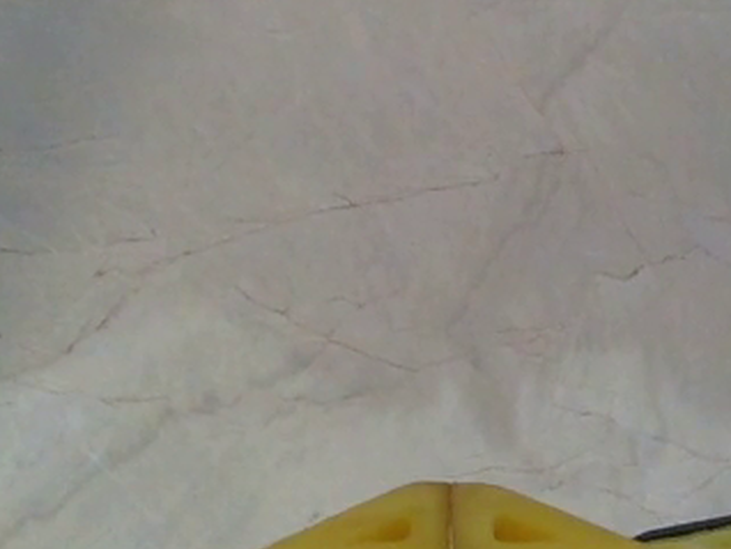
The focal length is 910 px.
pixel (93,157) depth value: 21.9 cm.
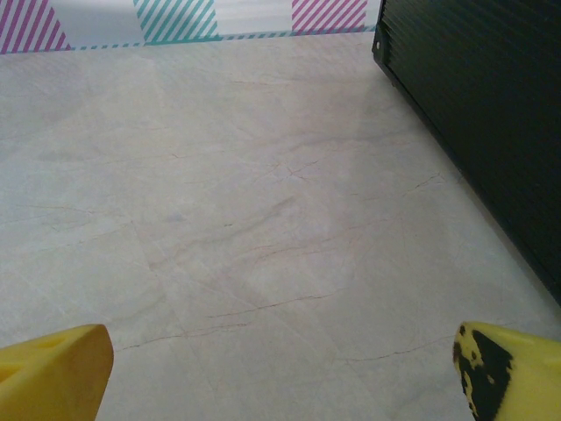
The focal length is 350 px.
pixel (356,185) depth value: 22.5 cm.
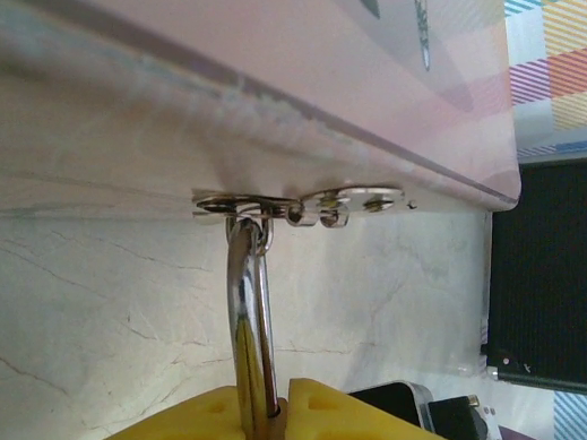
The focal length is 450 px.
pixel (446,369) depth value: 43.7 cm.
